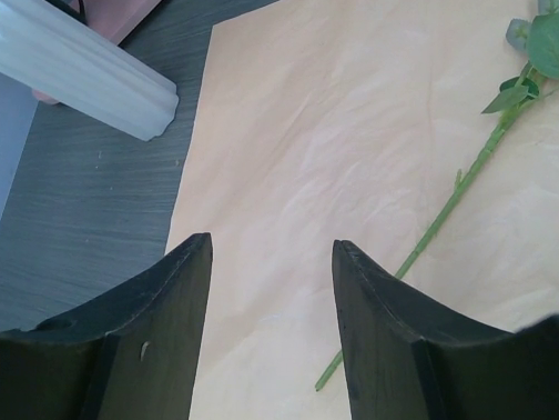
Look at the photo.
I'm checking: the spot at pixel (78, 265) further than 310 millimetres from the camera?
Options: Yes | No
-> Yes
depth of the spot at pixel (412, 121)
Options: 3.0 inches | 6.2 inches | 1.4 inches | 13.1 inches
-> 13.1 inches
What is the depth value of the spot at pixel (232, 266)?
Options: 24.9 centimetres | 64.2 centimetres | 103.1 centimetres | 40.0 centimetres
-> 40.0 centimetres
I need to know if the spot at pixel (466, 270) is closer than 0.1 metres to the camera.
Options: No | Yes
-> No
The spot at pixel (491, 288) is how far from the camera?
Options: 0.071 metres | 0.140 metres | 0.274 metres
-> 0.274 metres
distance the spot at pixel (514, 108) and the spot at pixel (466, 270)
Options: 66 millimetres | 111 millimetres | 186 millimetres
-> 111 millimetres
